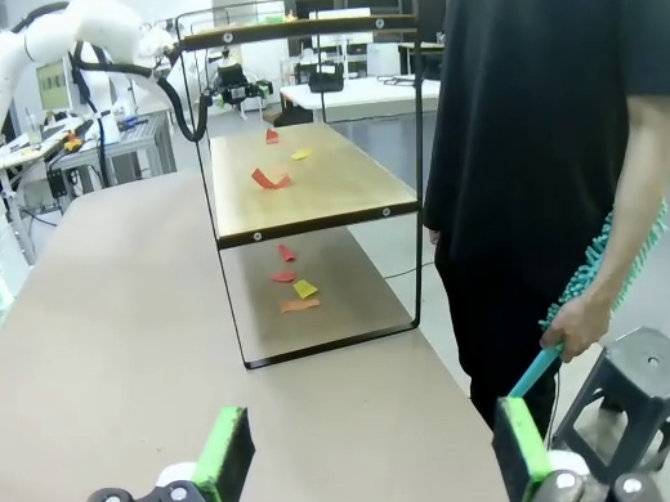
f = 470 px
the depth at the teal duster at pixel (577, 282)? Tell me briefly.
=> 61.3 centimetres from the camera.
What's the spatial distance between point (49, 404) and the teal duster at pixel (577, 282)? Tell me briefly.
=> About 72.3 centimetres apart.
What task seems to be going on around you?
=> It looks like scraps are about to be cleaned off a shelf with a duster.
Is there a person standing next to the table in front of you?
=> Yes, a person in dark clothes is standing beside the table.
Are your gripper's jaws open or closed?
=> Wide open
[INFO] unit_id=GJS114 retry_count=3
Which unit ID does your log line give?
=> GJS114
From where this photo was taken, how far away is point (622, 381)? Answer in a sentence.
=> It's about 94.1 centimetres away.
